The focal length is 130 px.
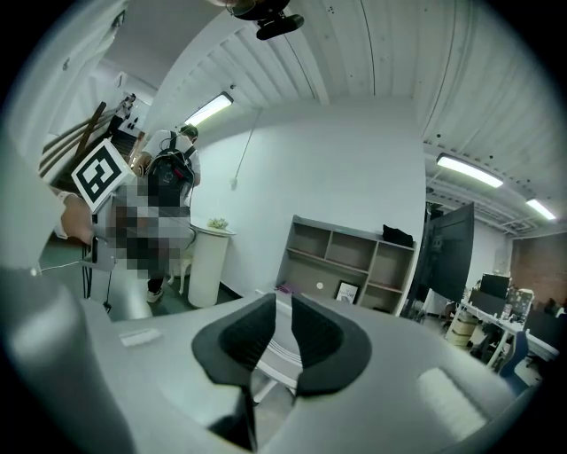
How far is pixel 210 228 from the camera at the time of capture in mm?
1075

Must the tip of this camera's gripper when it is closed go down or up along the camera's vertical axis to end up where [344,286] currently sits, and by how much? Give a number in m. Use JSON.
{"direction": "down", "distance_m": 0.393}

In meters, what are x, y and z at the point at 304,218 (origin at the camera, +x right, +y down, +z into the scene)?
(0.177, -0.075, 1.123)

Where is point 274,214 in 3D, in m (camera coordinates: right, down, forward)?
(-0.090, -0.128, 1.281)

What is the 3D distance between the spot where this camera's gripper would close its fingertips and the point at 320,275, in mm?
1003

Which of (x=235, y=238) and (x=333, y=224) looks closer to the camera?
(x=333, y=224)

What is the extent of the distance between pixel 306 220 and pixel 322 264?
1.262ft

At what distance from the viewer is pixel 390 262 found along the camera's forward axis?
78.9cm

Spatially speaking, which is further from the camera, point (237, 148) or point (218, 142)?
point (218, 142)

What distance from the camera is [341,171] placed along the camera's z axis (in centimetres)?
103.9

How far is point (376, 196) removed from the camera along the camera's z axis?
890 mm

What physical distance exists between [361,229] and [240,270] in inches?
48.33

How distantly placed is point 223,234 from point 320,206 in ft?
2.790

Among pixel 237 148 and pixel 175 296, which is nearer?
pixel 175 296

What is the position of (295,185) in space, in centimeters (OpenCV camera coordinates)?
(11.2, -39.2, 121.9)

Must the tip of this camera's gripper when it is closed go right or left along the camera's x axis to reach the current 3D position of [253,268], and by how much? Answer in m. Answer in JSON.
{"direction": "left", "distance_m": 0.294}

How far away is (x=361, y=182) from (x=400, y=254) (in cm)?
62.1

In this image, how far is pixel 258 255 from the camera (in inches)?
51.08

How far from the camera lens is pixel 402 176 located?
80.6 cm

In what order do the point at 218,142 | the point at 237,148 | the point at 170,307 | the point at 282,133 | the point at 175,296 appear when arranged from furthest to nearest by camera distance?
the point at 218,142 → the point at 237,148 → the point at 282,133 → the point at 175,296 → the point at 170,307

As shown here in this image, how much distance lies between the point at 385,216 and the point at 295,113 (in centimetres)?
156.0

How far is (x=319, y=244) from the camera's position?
1.038 m

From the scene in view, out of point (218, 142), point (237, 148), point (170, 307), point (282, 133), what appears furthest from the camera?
point (218, 142)

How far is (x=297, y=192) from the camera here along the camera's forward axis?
1201mm

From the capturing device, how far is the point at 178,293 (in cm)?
107.0

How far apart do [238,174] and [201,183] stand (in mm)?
951

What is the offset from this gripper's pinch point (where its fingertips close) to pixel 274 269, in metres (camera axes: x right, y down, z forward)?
(-0.079, 0.333, 1.094)
